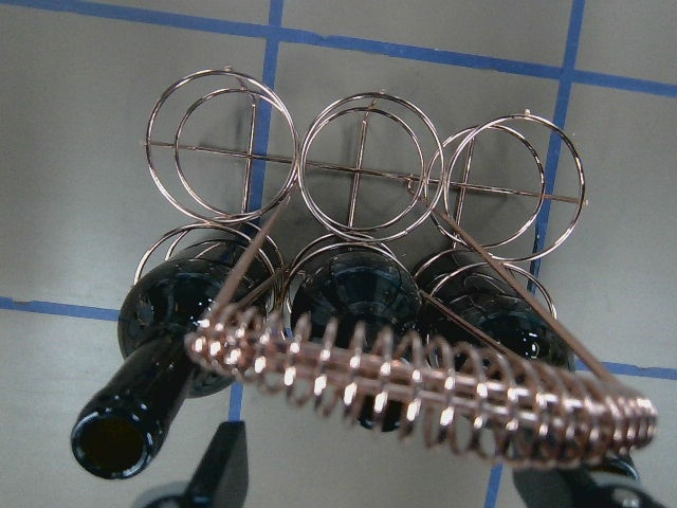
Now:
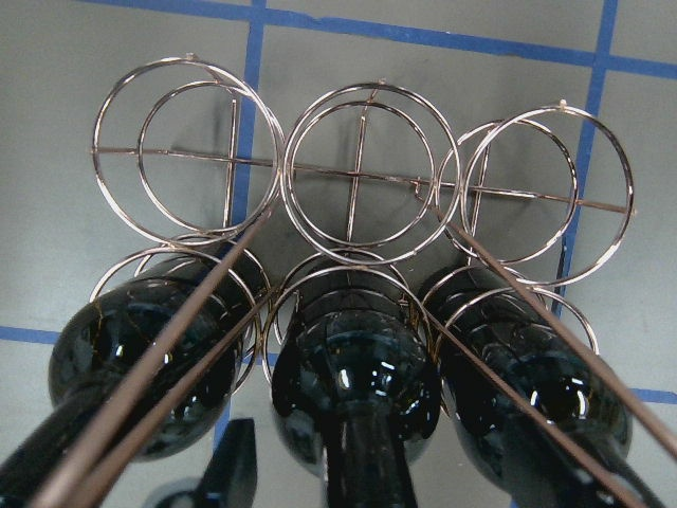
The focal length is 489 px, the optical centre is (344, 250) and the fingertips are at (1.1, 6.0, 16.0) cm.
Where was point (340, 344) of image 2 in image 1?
[346, 277]
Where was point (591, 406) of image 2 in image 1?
[541, 350]
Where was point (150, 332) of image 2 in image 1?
[197, 294]
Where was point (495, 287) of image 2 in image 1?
[473, 263]
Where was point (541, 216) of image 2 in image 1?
[516, 209]
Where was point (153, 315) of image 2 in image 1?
[198, 282]
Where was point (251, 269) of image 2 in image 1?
[269, 248]
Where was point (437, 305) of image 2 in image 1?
[426, 282]
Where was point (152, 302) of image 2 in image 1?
[196, 271]
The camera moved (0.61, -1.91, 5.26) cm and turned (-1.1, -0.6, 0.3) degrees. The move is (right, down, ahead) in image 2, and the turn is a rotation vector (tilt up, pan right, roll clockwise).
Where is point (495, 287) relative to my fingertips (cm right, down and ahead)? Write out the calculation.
Match in image 1: (473, 263)
Lens distortion: small
With the camera's turn undone = (473, 263) rotated by (1.1, 0.6, -0.3) degrees = (478, 253)
Shift in y = 253 - 287 = -34 px
Pixels from centre = 253 - 250 = 3 px
Depth = (focal length * move down - pixels from centre * move ahead) / shift = (489 * (-1.91) - 3 * 5.26) / (-34) = (-933.99 - 15.78) / (-34) = -949.77 / (-34) = 27.9 cm
Right of the camera = (x - centre x) * depth / focal length = (495 - 344) * 27.9 / 489 = 8.6 cm
Down from the camera = (y - centre y) * depth / focal length = (287 - 250) * 27.9 / 489 = 2.1 cm
From the fingertips = (right, down, depth) - fingertips = (8.6, 2.1, 27.9) - (1.1, 6.0, 16.0) = (7.5, -3.9, 11.9) cm
Between the fingers? no
